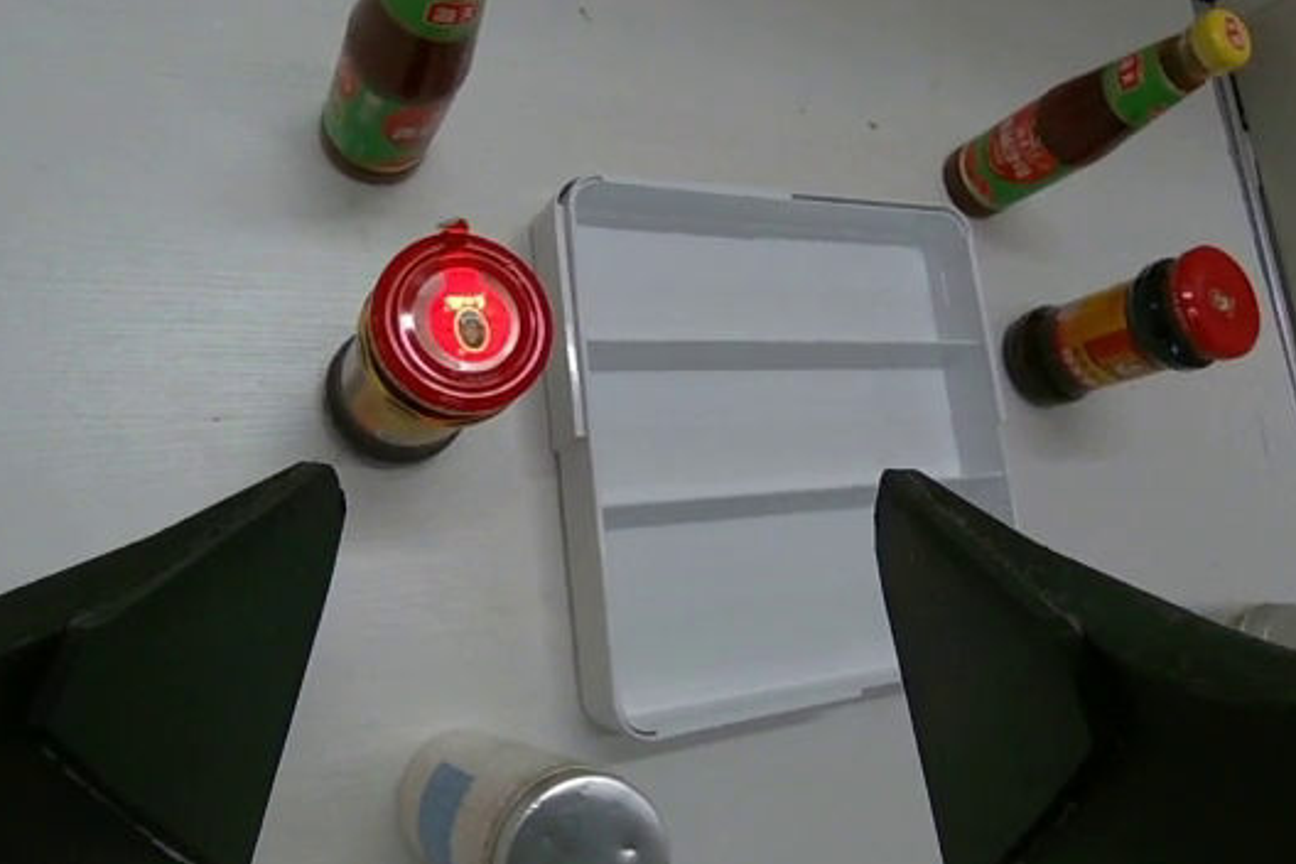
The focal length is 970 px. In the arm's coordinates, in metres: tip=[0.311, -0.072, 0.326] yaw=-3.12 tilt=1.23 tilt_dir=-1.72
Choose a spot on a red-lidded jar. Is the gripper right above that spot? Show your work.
Red-lidded jar: at (450, 344)
Spot straight below the gripper: (315, 613)
Offset right in the picture ~ 0.018 m
Offset up in the picture ~ 0.083 m
Picture right, in the arm's axes = (cos(yaw), sin(yaw)) = (cos(-3.12), sin(-3.12)) = (-1.000, -0.022)
Picture up, in the arm's axes = (-sin(yaw), cos(yaw)) = (0.022, -1.000)
Move = offset right * picture right + offset up * picture up = 0.018 * (-1.000, -0.022) + 0.083 * (0.022, -1.000) = (-0.016, -0.083) m
New position = tip + move = (0.311, -0.072) + (-0.016, -0.083) = (0.295, -0.155) m
Length of the move = sqrt((-0.016)**2 + (-0.083)**2) = 0.085 m
Lined up (within 0.02 m)? 0.085 >= 0.02, so no
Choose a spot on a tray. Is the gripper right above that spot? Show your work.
Tray: at (767, 352)
Spot straight below the gripper: (315, 613)
Offset right in the picture ~ 0.222 m
Offset up in the picture ~ 0.146 m
Picture right, in the arm's axes = (cos(yaw), sin(yaw)) = (cos(-3.12), sin(-3.12)) = (-1.000, -0.022)
Picture up, in the arm's axes = (-sin(yaw), cos(yaw)) = (0.022, -1.000)
Move = offset right * picture right + offset up * picture up = 0.222 * (-1.000, -0.022) + 0.146 * (0.022, -1.000) = (-0.219, -0.151) m
New position = tip + move = (0.311, -0.072) + (-0.219, -0.151) = (0.092, -0.223) m
Length of the move = sqrt((-0.219)**2 + (-0.151)**2) = 0.266 m
Lined up (within 0.02 m)? 0.266 >= 0.02, so no
